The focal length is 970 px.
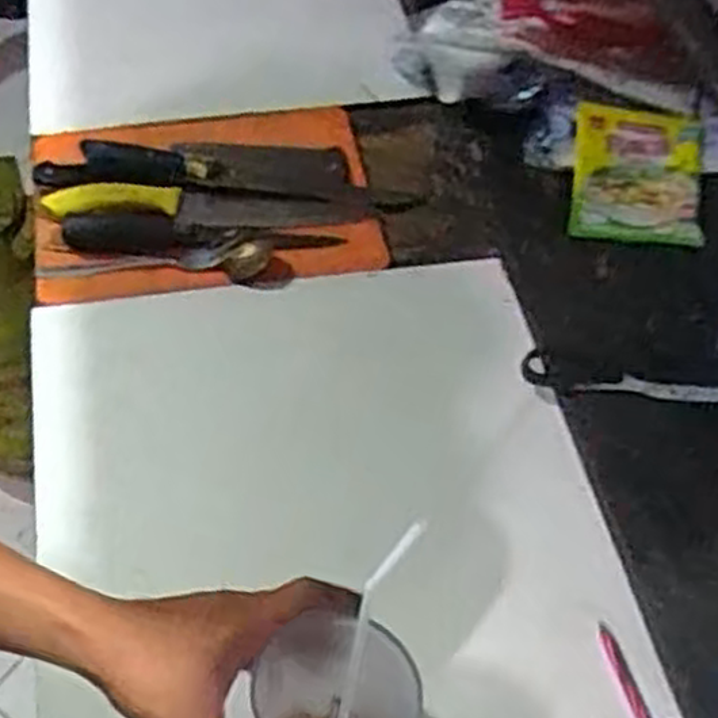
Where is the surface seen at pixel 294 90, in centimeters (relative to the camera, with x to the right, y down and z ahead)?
(-8.0, -31.2, 115.3)

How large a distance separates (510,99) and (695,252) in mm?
221

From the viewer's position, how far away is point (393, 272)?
33.80 inches

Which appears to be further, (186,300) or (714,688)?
(186,300)

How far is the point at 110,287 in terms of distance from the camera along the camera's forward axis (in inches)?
33.03

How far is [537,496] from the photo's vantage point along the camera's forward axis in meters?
0.72

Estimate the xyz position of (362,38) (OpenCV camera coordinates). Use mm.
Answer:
(-2, -340, 1072)

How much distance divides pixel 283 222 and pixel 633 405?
337mm

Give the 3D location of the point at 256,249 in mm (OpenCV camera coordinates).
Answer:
(-92, -95, 853)

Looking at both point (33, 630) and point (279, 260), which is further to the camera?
point (279, 260)

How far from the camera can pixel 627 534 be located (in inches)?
27.96

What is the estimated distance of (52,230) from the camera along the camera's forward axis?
85.7 centimetres

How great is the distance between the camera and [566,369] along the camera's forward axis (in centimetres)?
79.4

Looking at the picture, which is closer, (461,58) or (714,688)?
(714,688)

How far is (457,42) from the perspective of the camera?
3.152 feet

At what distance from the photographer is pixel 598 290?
85.8cm

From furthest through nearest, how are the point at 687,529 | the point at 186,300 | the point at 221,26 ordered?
1. the point at 221,26
2. the point at 186,300
3. the point at 687,529

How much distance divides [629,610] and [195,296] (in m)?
0.42

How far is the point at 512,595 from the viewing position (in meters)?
0.67

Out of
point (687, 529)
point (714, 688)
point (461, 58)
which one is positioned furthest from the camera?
point (461, 58)

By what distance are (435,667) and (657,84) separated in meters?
0.60

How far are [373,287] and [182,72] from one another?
540 millimetres

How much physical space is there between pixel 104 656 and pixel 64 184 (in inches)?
21.91
